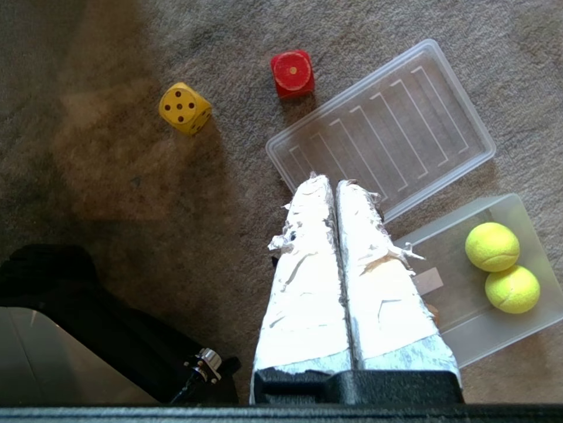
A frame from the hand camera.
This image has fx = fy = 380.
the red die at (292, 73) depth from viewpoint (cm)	47
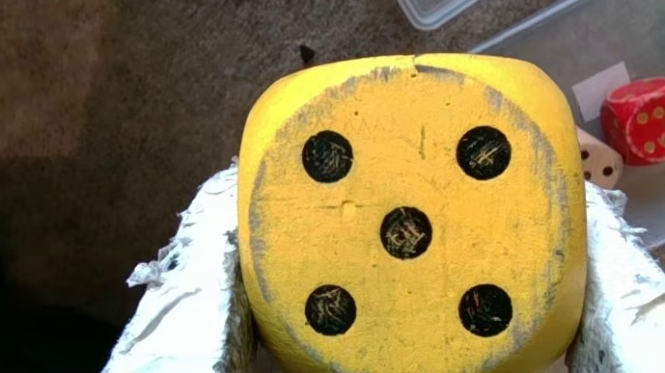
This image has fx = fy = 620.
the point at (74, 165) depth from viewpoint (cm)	50
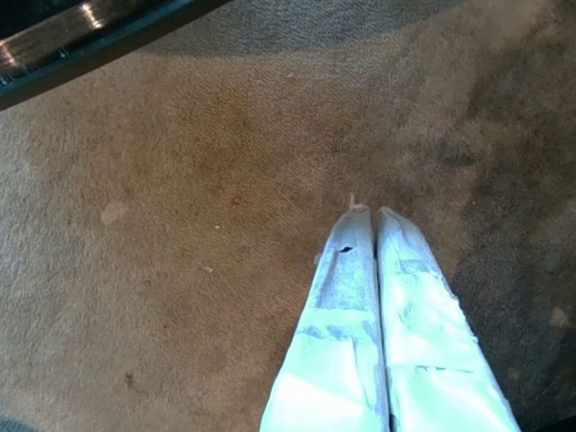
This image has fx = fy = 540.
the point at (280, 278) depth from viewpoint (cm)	53
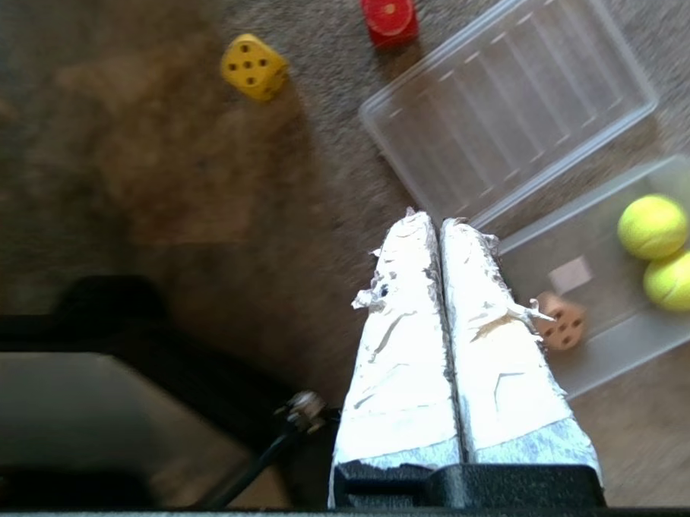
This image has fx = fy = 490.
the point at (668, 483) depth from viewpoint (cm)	58
